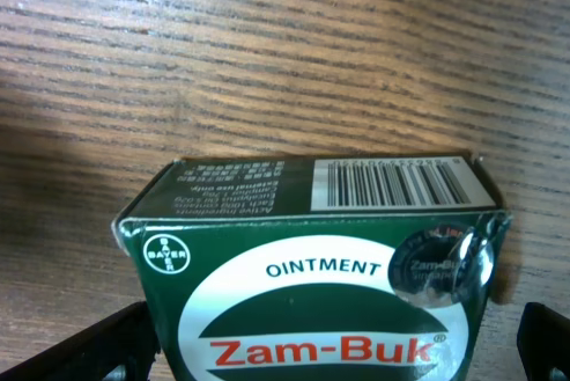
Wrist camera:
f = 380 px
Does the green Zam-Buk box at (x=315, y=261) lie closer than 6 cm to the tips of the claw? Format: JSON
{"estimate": true}
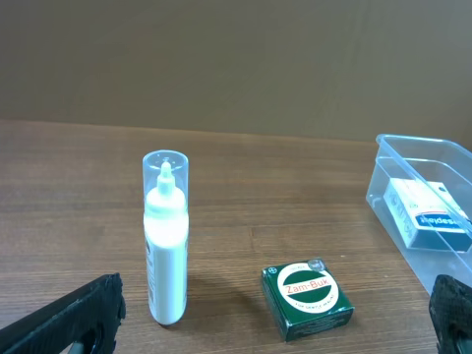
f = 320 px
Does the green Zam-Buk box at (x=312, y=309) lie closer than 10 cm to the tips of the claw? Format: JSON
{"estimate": false}
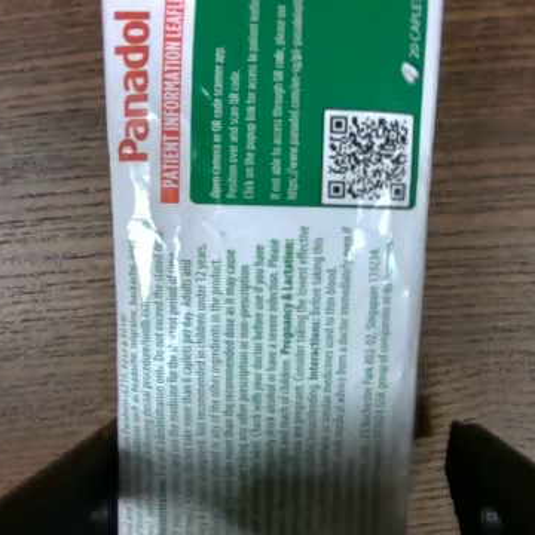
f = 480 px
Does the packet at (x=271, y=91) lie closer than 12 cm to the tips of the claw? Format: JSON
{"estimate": true}
